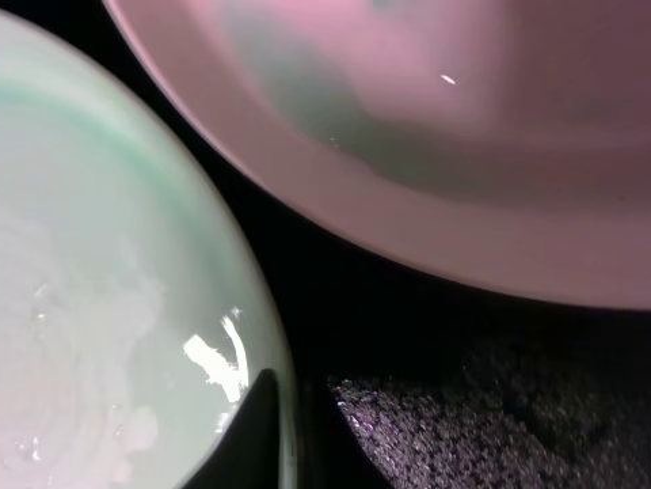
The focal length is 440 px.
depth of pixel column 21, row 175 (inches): 4.2
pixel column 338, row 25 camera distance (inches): 3.4
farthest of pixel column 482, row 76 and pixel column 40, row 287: pixel column 40, row 287
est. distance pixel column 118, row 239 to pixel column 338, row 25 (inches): 2.8
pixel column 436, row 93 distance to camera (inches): 3.5
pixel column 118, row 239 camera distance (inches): 4.1
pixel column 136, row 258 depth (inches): 4.2
